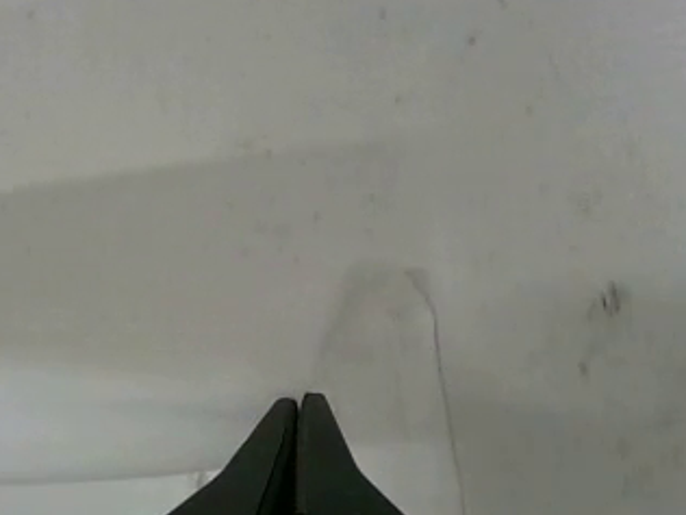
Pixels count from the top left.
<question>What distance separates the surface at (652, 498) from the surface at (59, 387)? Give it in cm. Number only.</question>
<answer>20.3</answer>
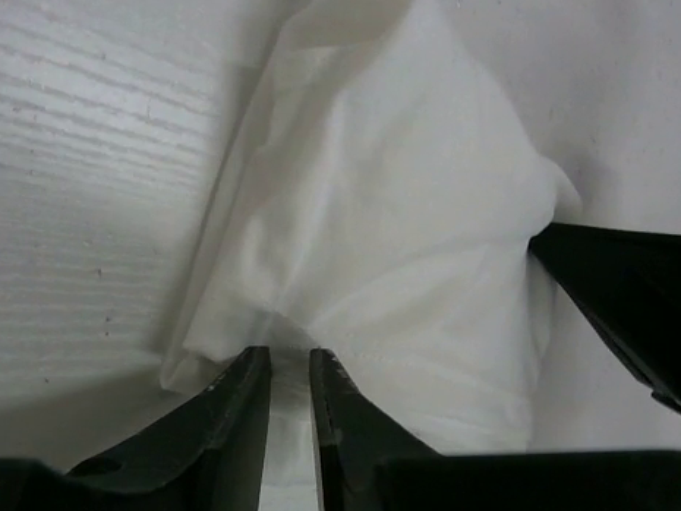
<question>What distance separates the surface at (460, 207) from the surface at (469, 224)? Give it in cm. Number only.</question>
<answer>0.9</answer>
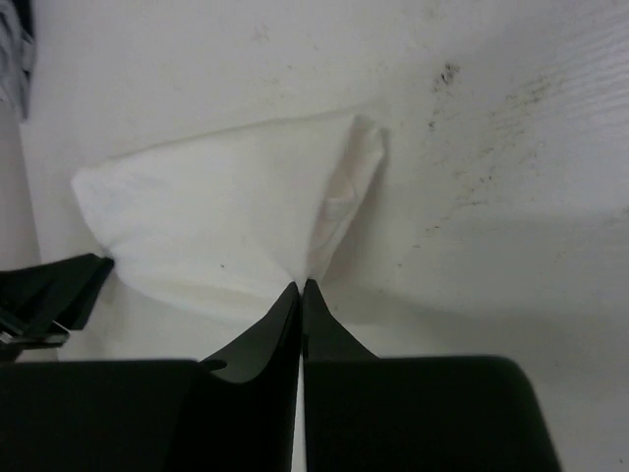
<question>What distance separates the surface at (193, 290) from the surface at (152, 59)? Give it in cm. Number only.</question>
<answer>18.0</answer>
